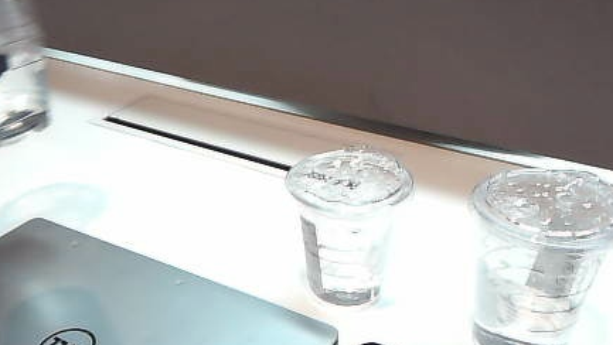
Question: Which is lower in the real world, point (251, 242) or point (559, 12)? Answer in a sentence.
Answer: It's point (251, 242).

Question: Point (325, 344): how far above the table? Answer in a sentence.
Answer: It's 2.0cm up.

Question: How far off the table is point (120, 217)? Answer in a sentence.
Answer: It's 0.0cm up.

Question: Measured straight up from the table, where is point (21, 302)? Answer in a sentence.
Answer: It's 2.0cm up.

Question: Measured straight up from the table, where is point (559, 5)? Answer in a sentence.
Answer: Its height is 17.9cm.

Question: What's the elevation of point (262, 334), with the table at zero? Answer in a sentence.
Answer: Its height is 2.0cm.

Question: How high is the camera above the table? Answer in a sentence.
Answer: It's 33.5cm up.

